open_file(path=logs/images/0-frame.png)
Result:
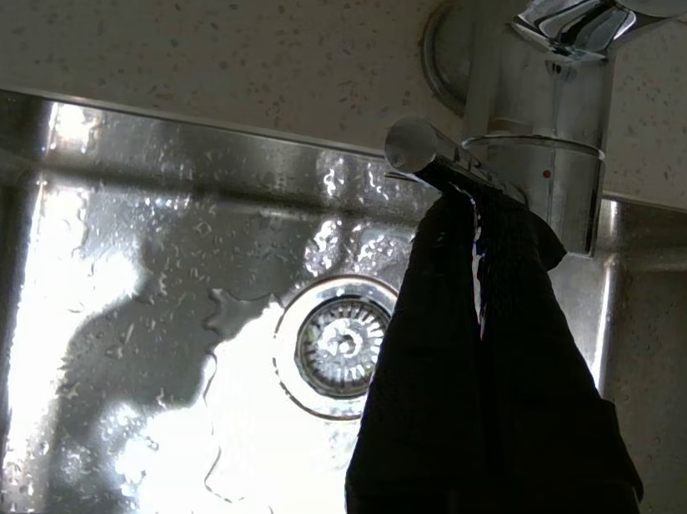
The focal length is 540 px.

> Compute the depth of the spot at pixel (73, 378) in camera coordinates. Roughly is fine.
415mm
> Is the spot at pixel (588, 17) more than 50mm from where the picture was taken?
Yes
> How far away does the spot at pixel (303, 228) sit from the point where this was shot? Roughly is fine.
429mm
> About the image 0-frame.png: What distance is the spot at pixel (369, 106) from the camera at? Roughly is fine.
223mm
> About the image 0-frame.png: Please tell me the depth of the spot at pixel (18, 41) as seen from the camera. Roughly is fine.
206mm
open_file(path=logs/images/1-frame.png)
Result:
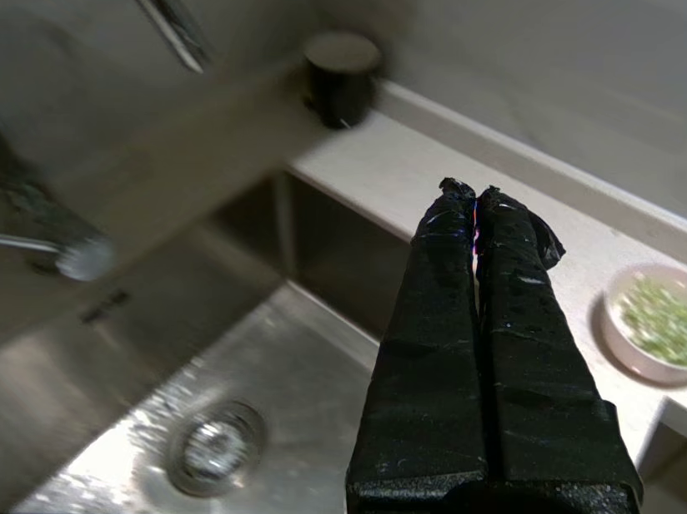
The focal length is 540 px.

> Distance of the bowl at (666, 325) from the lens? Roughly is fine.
475mm
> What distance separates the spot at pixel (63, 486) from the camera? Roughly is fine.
647mm
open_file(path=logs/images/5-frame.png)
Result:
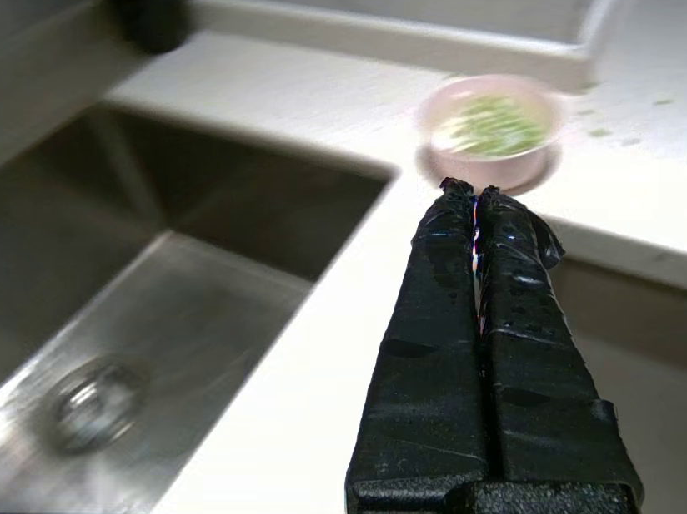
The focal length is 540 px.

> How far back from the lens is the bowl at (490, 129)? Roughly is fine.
448mm
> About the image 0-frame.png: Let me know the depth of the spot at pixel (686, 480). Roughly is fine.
375mm
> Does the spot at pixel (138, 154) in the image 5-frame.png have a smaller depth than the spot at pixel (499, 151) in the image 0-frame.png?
No
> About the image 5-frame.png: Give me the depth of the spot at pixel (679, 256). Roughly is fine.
369mm
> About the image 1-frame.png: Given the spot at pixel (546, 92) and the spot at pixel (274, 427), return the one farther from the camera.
The spot at pixel (274, 427)
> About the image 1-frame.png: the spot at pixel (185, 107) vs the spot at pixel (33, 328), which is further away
The spot at pixel (185, 107)
